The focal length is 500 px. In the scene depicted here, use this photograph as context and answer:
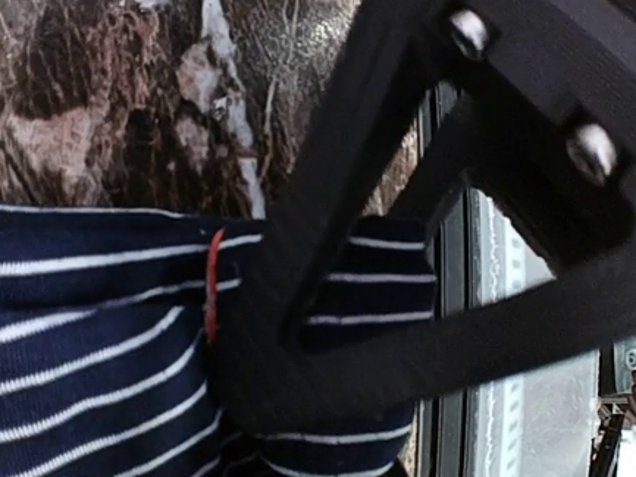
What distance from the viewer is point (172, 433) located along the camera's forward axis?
0.266 ft

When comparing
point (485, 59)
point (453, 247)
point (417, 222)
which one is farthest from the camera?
point (453, 247)

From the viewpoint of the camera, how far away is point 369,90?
2.61 inches

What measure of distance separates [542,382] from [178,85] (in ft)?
0.971

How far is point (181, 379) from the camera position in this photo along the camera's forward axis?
0.084m

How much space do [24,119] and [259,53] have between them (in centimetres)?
6.0

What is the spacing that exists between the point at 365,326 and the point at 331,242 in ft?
0.071

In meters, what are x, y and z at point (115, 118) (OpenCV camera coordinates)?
(-0.035, -0.021, 0.081)

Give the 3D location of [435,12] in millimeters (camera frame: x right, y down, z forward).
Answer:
(15, -29, 60)

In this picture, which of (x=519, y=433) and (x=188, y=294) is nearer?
(x=188, y=294)

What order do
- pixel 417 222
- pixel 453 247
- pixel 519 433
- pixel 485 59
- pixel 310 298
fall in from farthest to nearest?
pixel 519 433, pixel 453 247, pixel 417 222, pixel 310 298, pixel 485 59

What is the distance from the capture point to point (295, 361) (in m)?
0.075

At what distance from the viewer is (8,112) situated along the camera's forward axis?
6.5cm

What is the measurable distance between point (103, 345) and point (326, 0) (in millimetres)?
111

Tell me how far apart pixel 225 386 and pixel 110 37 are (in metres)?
0.065

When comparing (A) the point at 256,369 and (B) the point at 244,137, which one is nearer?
(A) the point at 256,369

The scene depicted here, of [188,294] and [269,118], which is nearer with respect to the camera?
[188,294]

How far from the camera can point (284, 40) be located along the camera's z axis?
119 mm

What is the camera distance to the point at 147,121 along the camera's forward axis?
0.087 m

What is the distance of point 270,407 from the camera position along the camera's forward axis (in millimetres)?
77

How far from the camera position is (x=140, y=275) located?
8.1 centimetres

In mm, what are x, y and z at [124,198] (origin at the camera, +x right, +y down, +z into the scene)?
(-34, -7, 83)

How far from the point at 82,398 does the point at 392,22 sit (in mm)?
71
